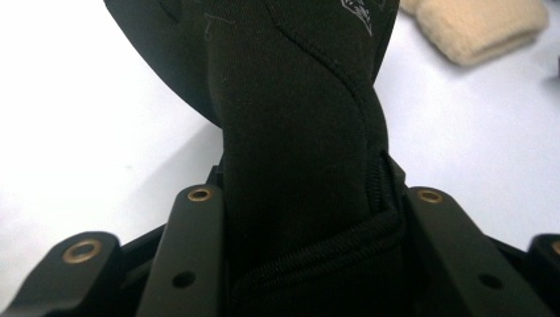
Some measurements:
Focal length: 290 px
Check whether the distance from the camera to pixel x=235, y=197 is below 44mm.
a. Yes
b. No
b

Which object, the black glove at x=297, y=132 or pixel x=123, y=164, has more distance to the camera?
a. the black glove at x=297, y=132
b. pixel x=123, y=164
b

From the camera's point of view, is pixel x=490, y=19 or pixel x=101, y=45 farther away?
a. pixel x=490, y=19
b. pixel x=101, y=45
b

From the camera's viewpoint, is pixel x=535, y=78 closer in than pixel x=311, y=233?
a. Yes
b. No
b

